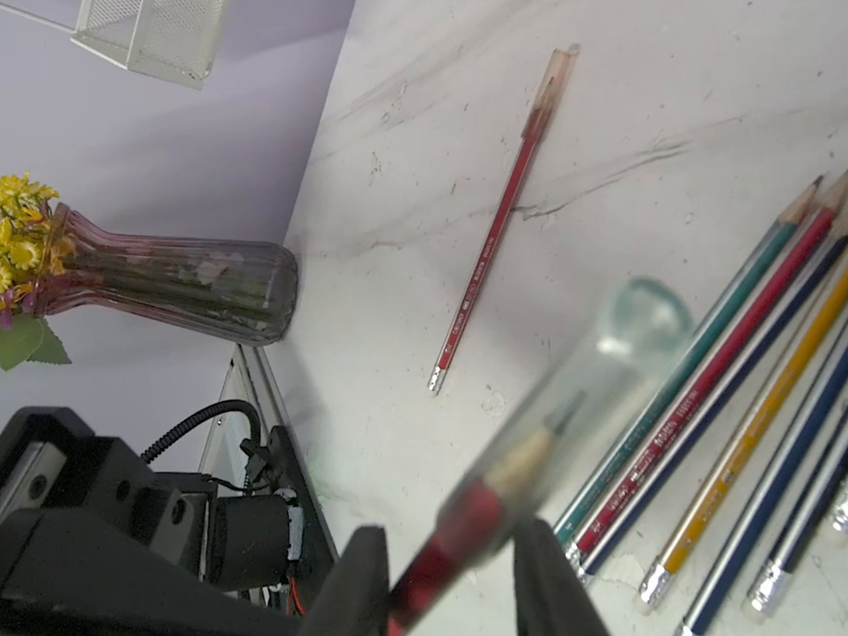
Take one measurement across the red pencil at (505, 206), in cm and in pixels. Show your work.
Actual span ≈ 20.0 cm
Edge pixels: (433, 393), (567, 49)
Span in the image = √((567 − 433)² + (393 − 49)²) = 369 px
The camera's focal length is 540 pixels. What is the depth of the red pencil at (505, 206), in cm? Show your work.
Distance from the camera = focal length × actual span ÷ span in the image = 540 × 20.0 ÷ 369 = 29.3 cm
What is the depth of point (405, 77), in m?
0.45
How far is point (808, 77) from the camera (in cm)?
18.9
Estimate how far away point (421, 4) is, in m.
0.45
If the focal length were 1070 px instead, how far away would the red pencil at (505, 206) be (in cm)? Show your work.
Distance from the camera = focal length × actual span ÷ span in the image = 1070 × 20.0 ÷ 369 = 58.0 cm
